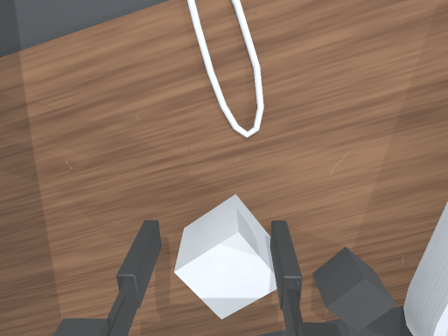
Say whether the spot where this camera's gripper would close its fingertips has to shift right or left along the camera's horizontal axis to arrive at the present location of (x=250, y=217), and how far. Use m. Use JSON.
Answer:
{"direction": "right", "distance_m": 0.019}

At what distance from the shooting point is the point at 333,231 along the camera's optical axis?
0.18m

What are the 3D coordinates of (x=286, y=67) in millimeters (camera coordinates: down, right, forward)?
(-48, 30, 144)

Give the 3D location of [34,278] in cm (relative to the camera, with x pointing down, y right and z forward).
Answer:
(7.1, -12.1, 19.2)

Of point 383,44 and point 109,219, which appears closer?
point 383,44

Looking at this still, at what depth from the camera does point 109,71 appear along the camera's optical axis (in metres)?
0.14

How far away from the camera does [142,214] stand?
174 millimetres

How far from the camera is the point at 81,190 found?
169 millimetres

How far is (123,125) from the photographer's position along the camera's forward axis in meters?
0.15

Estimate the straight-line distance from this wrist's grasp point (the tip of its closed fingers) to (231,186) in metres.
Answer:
0.03

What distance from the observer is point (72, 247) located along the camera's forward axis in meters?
0.18

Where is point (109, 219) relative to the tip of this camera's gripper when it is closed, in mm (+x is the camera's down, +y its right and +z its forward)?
(-2, -62, 29)

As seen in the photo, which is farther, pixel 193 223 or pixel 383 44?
pixel 193 223

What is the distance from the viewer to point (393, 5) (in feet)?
0.44

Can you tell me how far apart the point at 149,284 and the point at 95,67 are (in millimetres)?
133

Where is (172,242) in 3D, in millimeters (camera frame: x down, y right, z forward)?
(45, -31, 182)

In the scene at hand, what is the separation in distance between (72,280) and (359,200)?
0.18 m

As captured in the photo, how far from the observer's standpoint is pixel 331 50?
141 mm

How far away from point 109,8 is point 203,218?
114 mm

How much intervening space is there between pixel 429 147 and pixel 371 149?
0.03m

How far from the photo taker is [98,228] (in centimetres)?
17.8

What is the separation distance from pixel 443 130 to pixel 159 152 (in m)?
0.15

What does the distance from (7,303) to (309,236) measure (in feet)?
0.66
